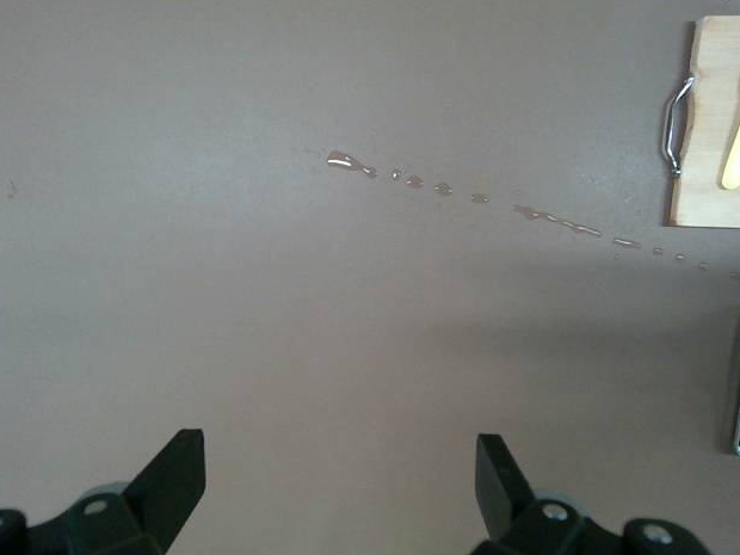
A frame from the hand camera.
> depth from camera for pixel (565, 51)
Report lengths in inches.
21.9in
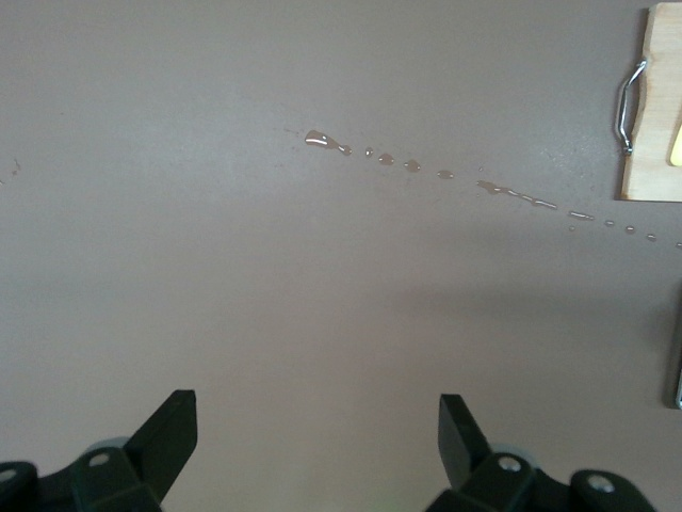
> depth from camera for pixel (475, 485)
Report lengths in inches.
3.9in
